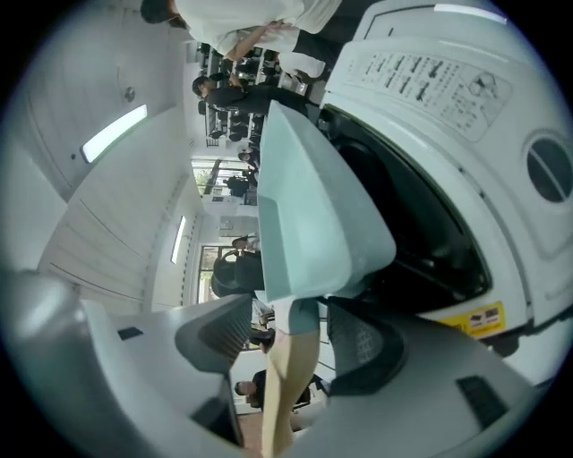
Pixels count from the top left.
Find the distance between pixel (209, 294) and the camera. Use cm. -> 356.5 centimeters
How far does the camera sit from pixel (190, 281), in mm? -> 3343 millimeters
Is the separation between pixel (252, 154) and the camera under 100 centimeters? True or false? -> false
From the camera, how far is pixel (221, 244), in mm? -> 4357 millimeters
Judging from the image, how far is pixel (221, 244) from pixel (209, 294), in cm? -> 168.6 centimeters
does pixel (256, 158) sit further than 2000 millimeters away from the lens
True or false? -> true
